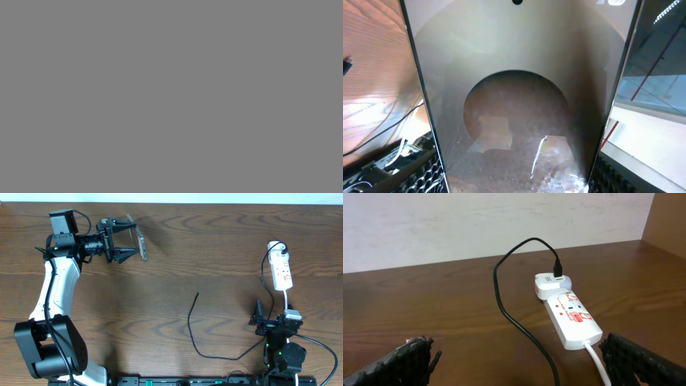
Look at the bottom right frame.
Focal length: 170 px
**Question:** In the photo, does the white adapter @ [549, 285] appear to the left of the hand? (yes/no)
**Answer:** no

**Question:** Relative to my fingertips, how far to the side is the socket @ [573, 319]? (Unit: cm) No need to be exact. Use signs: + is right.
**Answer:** +10

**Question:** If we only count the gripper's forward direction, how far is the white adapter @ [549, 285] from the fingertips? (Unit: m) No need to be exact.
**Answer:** 0.23

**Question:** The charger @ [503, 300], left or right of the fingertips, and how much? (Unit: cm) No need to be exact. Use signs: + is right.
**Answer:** -2

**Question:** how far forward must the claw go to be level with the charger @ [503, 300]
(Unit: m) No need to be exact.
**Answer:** 0.27

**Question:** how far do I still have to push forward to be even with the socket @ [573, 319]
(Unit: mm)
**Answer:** 169

